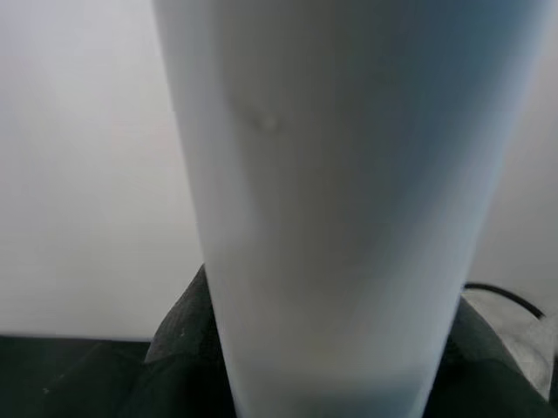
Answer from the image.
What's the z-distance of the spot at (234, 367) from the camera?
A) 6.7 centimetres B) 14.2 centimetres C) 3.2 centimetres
A)
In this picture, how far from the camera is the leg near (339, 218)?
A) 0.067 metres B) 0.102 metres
A)
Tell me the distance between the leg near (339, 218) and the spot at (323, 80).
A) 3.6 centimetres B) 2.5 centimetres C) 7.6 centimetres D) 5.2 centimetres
B)
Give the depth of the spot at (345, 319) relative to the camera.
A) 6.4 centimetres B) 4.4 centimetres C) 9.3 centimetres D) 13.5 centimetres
A)
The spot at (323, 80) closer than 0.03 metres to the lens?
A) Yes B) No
B)
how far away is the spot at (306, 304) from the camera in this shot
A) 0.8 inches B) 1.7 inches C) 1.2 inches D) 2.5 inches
D)
